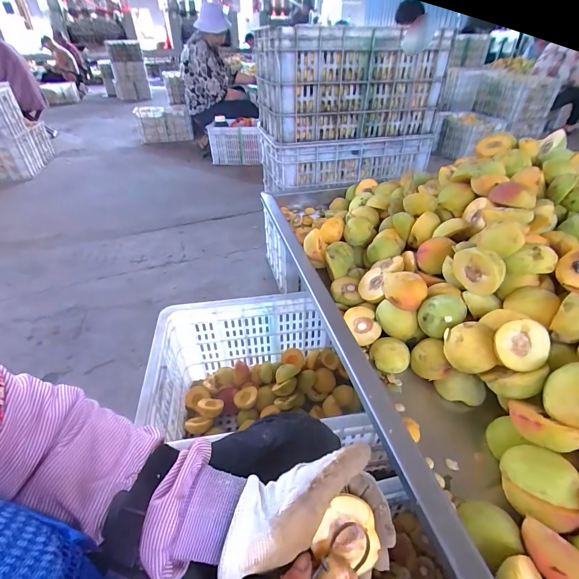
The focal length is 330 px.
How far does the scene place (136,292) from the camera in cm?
132.8

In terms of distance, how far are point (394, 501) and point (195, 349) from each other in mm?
571

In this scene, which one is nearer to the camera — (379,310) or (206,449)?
(206,449)

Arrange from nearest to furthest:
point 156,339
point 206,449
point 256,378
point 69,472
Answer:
point 69,472
point 206,449
point 156,339
point 256,378

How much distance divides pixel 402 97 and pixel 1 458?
1118mm

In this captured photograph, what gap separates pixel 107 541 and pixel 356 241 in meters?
0.579

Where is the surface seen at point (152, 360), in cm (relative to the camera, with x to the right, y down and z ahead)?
(-26.7, 13.9, 64.3)

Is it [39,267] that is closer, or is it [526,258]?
[526,258]

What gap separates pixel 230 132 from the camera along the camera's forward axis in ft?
8.159

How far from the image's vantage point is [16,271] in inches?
57.24

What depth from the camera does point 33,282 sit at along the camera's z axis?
139.2 centimetres

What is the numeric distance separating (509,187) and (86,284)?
4.815 ft

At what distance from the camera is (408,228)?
24.45 inches

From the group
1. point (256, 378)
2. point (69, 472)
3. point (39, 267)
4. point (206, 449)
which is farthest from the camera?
point (39, 267)

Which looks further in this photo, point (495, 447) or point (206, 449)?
point (495, 447)

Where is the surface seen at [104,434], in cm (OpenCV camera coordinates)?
(-14.4, 11.3, 25.8)

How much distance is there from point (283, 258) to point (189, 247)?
566 millimetres

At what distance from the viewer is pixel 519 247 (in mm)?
423

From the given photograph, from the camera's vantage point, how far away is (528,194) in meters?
0.521

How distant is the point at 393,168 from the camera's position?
43.18 inches

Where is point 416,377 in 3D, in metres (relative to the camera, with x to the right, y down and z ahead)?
(0.176, 0.122, 0.459)

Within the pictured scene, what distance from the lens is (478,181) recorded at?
22.62 inches

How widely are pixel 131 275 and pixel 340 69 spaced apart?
3.679ft
